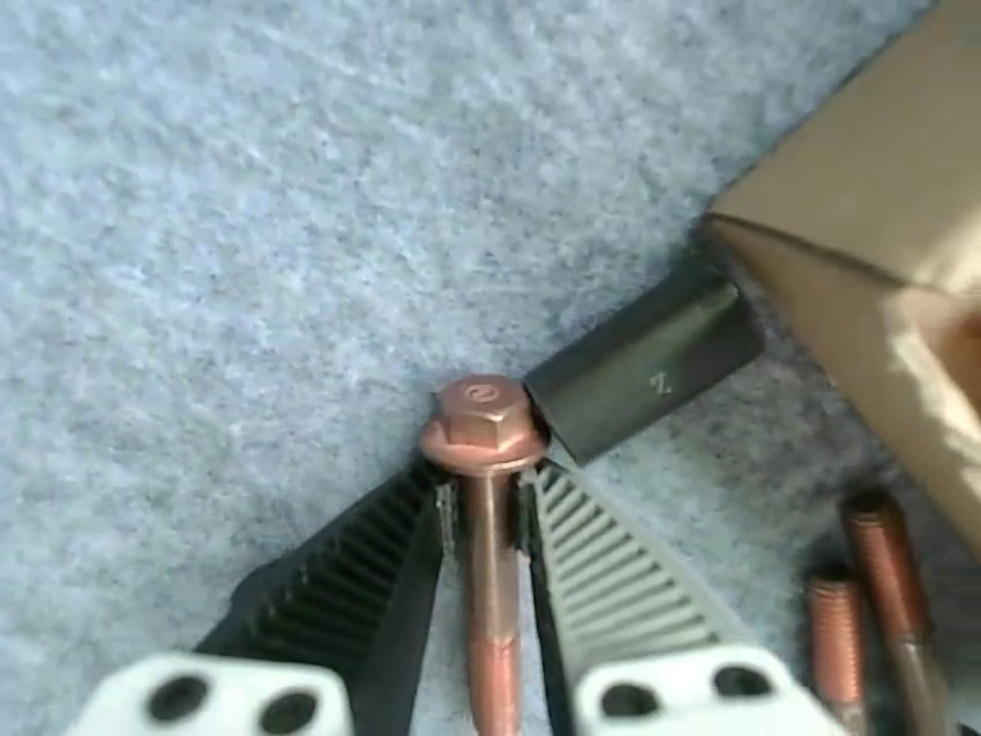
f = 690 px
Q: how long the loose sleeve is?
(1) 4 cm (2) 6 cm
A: 1
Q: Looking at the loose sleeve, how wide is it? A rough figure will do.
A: 2 cm
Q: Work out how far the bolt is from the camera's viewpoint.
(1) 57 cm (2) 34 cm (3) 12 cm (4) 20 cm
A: 3
